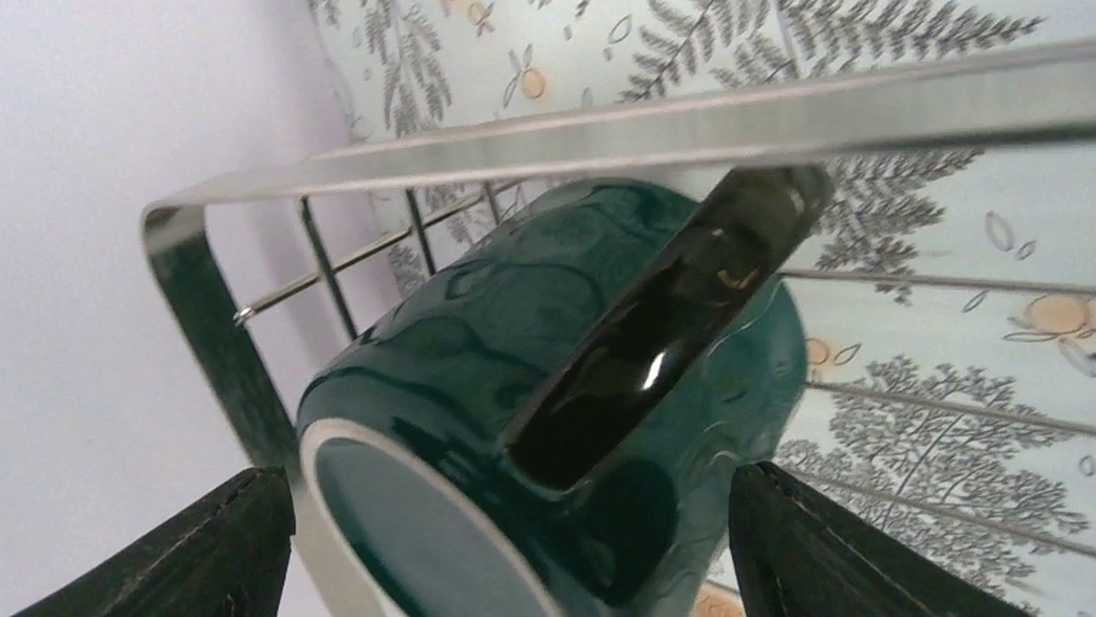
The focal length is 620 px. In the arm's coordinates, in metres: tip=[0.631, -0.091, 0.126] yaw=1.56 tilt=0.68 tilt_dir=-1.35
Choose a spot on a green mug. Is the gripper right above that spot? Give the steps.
Green mug: at (532, 425)
Where the gripper would land: (507, 498)
Gap right in the image ~ 0.003 m
Gap up in the image ~ 0.014 m
Image right, in the arm's axes = (cos(yaw), sin(yaw)) = (cos(1.56), sin(1.56)) = (0.011, 1.000)
Image up, in the arm's axes = (-sin(yaw), cos(yaw)) = (-1.000, 0.011)
Move = gap right * image right + gap up * image up = 0.003 * (0.011, 1.000) + 0.014 * (-1.000, 0.011) = (-0.014, 0.003) m
Target = tip + move = (0.631, -0.091) + (-0.014, 0.003) = (0.617, -0.088) m
Distance to move = sqrt((-0.014)**2 + 0.003**2) = 0.014 m
Lined up (within 0.02 m)? 0.014 < 0.02, so yes
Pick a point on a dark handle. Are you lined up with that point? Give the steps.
Dark handle: at (747, 228)
Where the gripper would land: (507, 498)
Gap right in the image ~ 0.016 m
Gap up in the image ~ 0.033 m
Image right, in the arm's axes = (cos(yaw), sin(yaw)) = (cos(1.56), sin(1.56)) = (0.011, 1.000)
Image up, in the arm's axes = (-sin(yaw), cos(yaw)) = (-1.000, 0.011)
Move = gap right * image right + gap up * image up = 0.016 * (0.011, 1.000) + 0.033 * (-1.000, 0.011) = (-0.033, 0.016) m
Target = tip + move = (0.631, -0.091) + (-0.033, 0.016) = (0.598, -0.075) m
Distance to move = sqrt((-0.033)**2 + 0.016**2) = 0.037 m
Lined up (within 0.02 m)? 0.037 >= 0.02, so no
